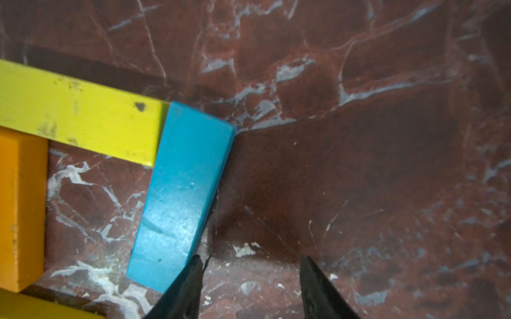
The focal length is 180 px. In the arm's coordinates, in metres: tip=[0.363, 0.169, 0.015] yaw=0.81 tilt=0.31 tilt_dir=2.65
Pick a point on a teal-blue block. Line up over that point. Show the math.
Teal-blue block: pixel (197, 136)
Spot straight below the gripper: (251, 252)
Error right in the image: about -0.023 m
Error up in the image: about 0.062 m
Image right, in the arm's axes = (cos(yaw), sin(yaw)) = (cos(0.81), sin(0.81)) = (0.689, 0.724)
Image up, in the arm's axes = (-sin(yaw), cos(yaw)) = (-0.724, 0.689)
Move = error right * image right + error up * image up = -0.023 * (0.689, 0.724) + 0.062 * (-0.724, 0.689) = (-0.061, 0.026) m
Goal = tip + move = (0.363, 0.169) + (-0.061, 0.026) = (0.302, 0.195) m
Distance to move = sqrt((-0.061)^2 + 0.026^2) = 0.066 m
Lined up before the move (within 0.02 m)? 0.066 >= 0.02, so no
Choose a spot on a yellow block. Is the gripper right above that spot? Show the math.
Yellow block: pixel (100, 118)
Spot straight below the gripper: (251, 252)
Error right in the image: about -0.068 m
Error up in the image: about 0.070 m
Image right, in the arm's axes = (cos(yaw), sin(yaw)) = (cos(0.81), sin(0.81)) = (0.689, 0.724)
Image up, in the arm's axes = (-sin(yaw), cos(yaw)) = (-0.724, 0.689)
Move = error right * image right + error up * image up = -0.068 * (0.689, 0.724) + 0.070 * (-0.724, 0.689) = (-0.098, -0.001) m
Goal = tip + move = (0.363, 0.169) + (-0.098, -0.001) = (0.265, 0.168) m
Distance to move = sqrt((-0.098)^2 + (-0.001)^2) = 0.098 m
Lined up (within 0.02 m)? 0.098 >= 0.02, so no
